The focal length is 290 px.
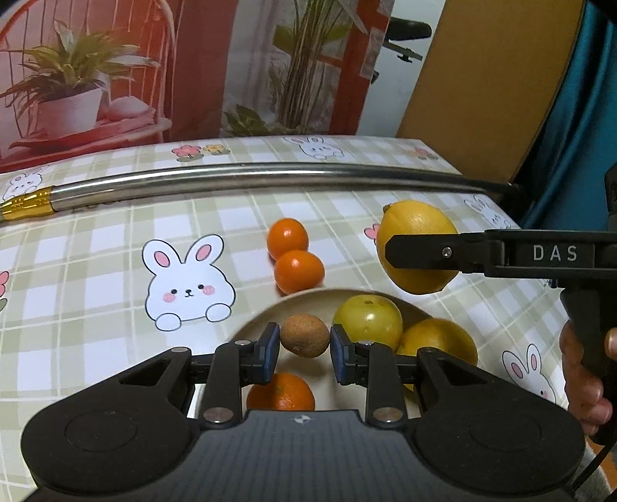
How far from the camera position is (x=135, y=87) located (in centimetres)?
39.4

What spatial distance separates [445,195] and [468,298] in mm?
210

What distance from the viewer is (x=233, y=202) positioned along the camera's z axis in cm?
28.0

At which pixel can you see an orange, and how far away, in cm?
(282, 392), 13.4 cm

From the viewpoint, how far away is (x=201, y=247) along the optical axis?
23.1 cm

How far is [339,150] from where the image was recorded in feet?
1.397

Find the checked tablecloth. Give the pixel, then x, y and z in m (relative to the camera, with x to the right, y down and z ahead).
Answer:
(96,251), at (-0.176, -0.008, 0.201)

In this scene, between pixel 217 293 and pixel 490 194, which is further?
pixel 490 194

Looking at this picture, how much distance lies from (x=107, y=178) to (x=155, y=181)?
0.053 metres

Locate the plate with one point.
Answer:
(266, 315)

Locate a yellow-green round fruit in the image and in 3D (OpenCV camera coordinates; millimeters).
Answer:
[368,321], at (37, 33, 156)

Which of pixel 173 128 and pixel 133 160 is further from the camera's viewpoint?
pixel 173 128

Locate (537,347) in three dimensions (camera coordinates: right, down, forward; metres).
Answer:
(0.253, 0.093, 0.223)

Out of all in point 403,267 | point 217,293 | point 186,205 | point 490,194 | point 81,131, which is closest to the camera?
point 403,267

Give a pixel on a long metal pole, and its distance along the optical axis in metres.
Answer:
(251, 176), 0.287 metres

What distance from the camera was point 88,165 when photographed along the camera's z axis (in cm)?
28.7

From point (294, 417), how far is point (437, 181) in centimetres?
42.2

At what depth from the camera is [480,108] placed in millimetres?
462

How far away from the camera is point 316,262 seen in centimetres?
21.0

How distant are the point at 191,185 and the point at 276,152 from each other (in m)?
0.154

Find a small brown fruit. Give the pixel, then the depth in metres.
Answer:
(305, 335), 0.134 metres

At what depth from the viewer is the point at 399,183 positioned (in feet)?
1.201

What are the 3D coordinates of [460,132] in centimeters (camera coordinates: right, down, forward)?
(34.5, -28.1, 51.6)
